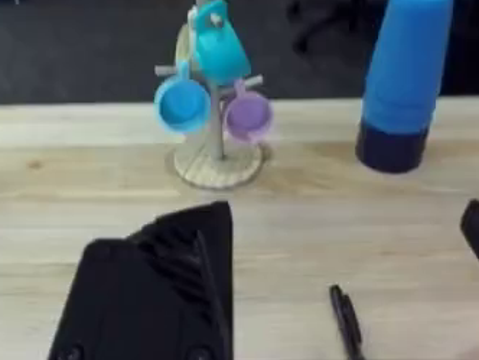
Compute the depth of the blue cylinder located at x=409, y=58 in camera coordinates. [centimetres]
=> It's roughly 50.0 cm from the lens.
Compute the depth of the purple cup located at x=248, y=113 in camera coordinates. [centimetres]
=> It's roughly 57.5 cm from the lens.
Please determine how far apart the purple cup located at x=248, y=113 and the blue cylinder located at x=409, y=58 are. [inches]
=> Around 6.8 in.
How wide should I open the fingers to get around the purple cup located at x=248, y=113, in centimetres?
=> Something like 5.4 cm.
